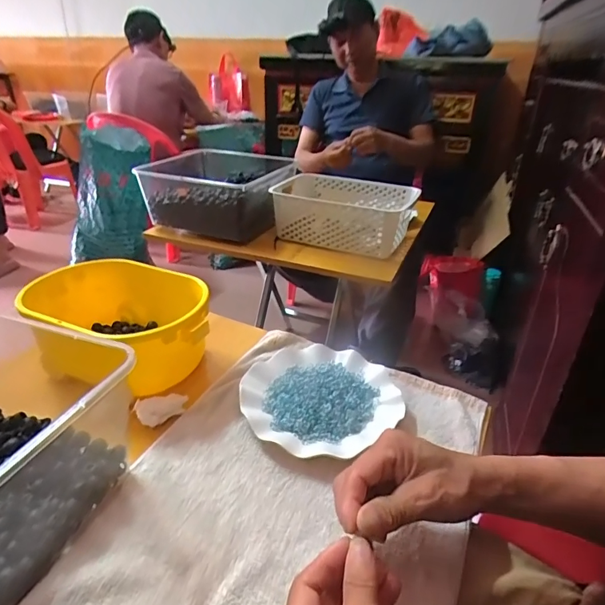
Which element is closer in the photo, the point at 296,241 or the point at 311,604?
the point at 311,604

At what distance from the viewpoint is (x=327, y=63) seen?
155.9cm

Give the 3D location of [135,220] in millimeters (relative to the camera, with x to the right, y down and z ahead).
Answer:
(-611, -301, 1600)

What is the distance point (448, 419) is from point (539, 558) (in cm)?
15.2

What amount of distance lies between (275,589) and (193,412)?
21.0 centimetres

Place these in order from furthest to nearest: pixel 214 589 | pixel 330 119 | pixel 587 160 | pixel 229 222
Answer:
pixel 330 119 → pixel 229 222 → pixel 587 160 → pixel 214 589

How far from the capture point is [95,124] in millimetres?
1782

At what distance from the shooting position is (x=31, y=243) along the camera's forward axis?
2309mm

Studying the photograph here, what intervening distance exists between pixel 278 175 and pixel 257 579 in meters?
1.001

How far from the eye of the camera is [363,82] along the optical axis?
5.360 ft

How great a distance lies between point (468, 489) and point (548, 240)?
26.76 inches

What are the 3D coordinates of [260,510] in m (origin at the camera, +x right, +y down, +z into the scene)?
(-0.039, 0.193, 0.403)

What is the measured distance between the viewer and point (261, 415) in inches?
19.10

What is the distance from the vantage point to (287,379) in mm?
524

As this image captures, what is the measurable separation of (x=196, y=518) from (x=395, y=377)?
298mm

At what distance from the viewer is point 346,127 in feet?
5.772

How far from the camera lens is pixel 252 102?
8.793 feet

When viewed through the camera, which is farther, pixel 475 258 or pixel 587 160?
pixel 475 258

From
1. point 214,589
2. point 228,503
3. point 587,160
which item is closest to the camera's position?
point 214,589

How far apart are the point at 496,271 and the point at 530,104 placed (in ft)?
1.995

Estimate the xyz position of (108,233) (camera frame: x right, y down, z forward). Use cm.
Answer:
(-70.3, -25.0, 158.4)

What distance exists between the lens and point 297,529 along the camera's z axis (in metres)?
0.387

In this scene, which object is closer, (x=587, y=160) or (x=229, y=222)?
(x=587, y=160)
